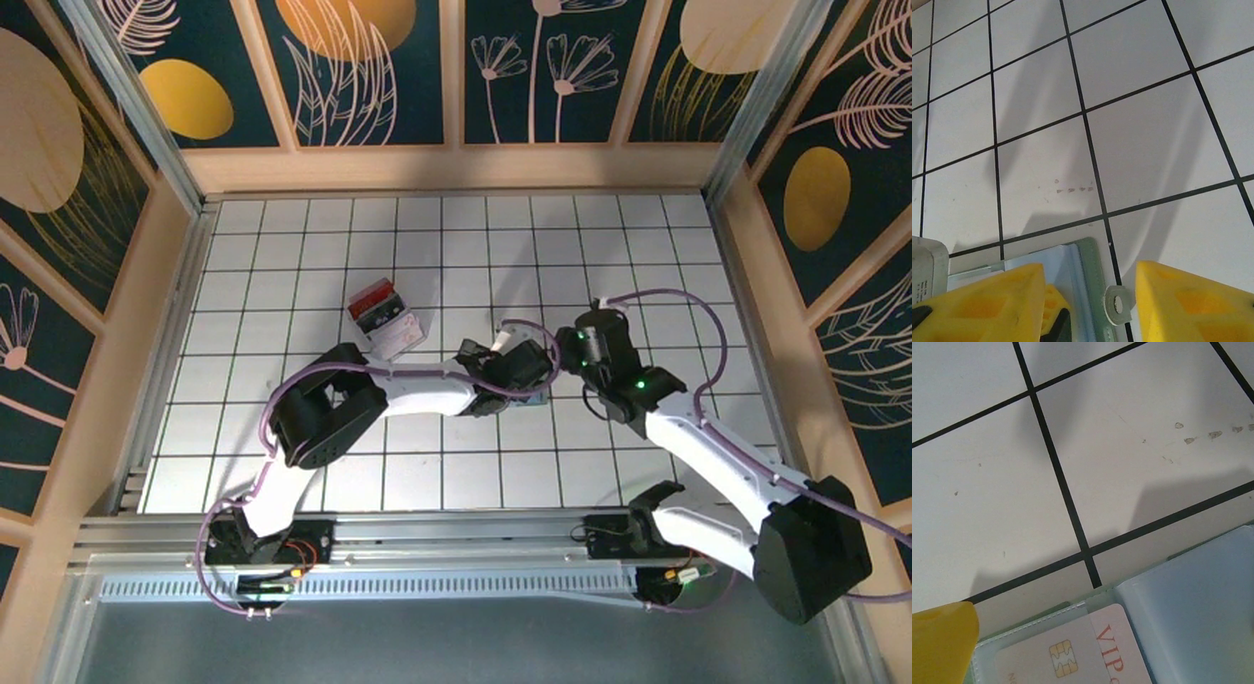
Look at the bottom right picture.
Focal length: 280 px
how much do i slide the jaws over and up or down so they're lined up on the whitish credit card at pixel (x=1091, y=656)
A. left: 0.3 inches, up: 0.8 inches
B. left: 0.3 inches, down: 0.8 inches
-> B
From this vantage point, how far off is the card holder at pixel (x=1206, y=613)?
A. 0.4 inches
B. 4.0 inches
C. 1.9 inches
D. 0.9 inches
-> B
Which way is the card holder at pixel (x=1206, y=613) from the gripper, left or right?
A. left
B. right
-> B
